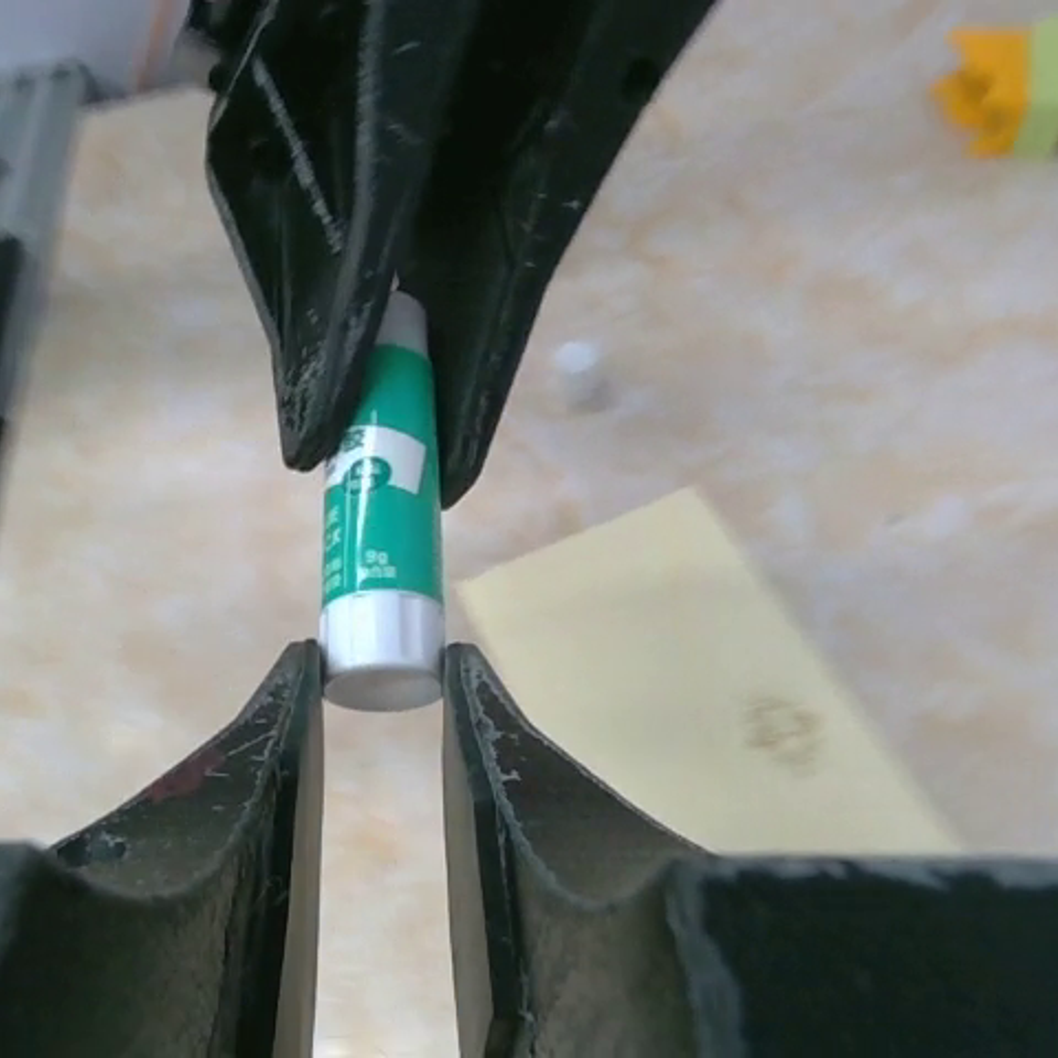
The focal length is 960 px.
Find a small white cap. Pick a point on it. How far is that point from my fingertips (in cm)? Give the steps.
Where the fingertips would meet: at (389, 667), depth ≈ 14.9 cm
Small white cap: at (378, 627), depth ≈ 13.6 cm
Forward = object depth - fingertip depth = 13.6 - 14.9 = -1.3 cm
Right of the fingertips ≈ -0.1 cm
Down from the fingertips ≈ -0.7 cm
Straight-line distance = √(forward² + right² + down²) = √((-1.3)² + (-0.1)² + (-0.7)²) = 1.5 cm
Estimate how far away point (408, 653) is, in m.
0.14
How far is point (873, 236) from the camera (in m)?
0.47
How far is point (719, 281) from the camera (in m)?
0.47
